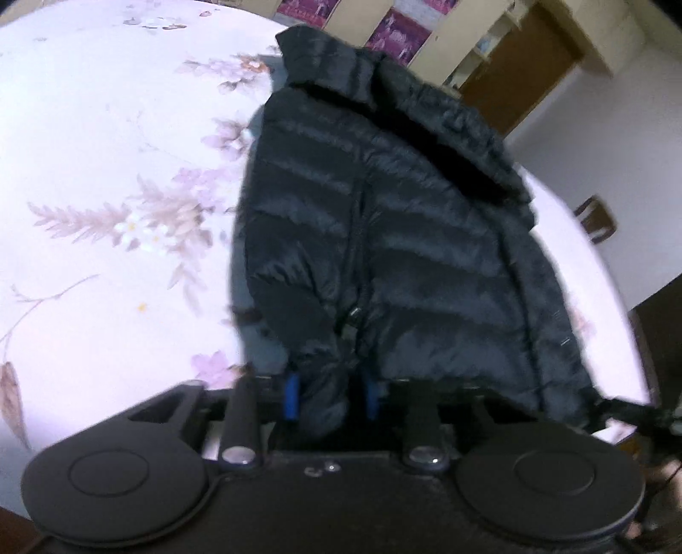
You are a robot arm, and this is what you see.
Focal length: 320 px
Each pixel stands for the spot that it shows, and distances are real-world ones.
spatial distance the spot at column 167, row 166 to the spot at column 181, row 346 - 12.8 cm.
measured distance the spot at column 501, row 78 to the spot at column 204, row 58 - 329.6 cm.
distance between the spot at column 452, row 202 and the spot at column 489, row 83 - 324.1 cm.
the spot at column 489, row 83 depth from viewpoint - 242.1 cm.
